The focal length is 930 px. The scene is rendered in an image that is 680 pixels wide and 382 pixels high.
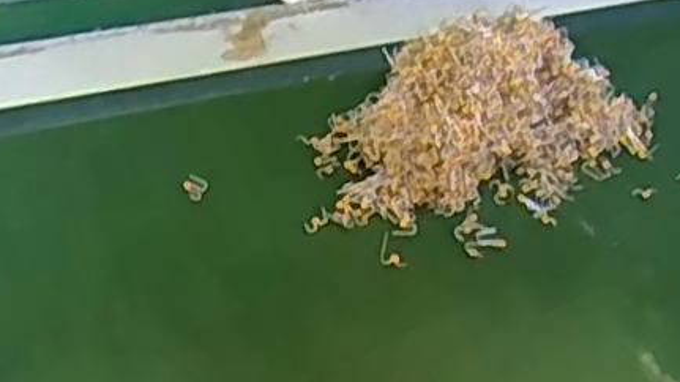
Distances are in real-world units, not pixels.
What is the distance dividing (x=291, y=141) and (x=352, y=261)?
0.08 m

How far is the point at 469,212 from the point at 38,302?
0.642 ft

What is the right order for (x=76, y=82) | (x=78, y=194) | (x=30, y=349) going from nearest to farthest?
(x=30, y=349), (x=78, y=194), (x=76, y=82)

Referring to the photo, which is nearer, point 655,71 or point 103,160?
point 103,160

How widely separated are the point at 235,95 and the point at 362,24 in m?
0.10

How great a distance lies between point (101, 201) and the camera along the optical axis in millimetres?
408

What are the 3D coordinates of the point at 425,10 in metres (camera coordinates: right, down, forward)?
(0.050, -0.107, 0.555)

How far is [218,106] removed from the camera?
0.46 meters

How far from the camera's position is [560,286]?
0.41 meters

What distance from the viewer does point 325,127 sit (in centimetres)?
45.9

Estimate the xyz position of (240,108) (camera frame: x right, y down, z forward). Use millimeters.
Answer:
(-50, -41, 464)

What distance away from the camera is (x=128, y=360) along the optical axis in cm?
36.1

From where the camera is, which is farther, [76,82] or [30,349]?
[76,82]

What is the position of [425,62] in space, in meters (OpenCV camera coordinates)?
(0.040, -0.061, 0.442)

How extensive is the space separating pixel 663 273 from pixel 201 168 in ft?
0.70

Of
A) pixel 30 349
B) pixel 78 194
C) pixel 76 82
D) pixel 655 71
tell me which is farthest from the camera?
pixel 655 71

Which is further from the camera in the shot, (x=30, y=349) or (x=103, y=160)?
(x=103, y=160)

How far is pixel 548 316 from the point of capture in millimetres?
401

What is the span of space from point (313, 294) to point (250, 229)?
1.71 inches

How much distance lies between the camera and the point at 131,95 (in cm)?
46.1

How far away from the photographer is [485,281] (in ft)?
1.34

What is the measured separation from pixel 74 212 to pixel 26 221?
0.069ft

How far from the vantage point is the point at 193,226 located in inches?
16.16
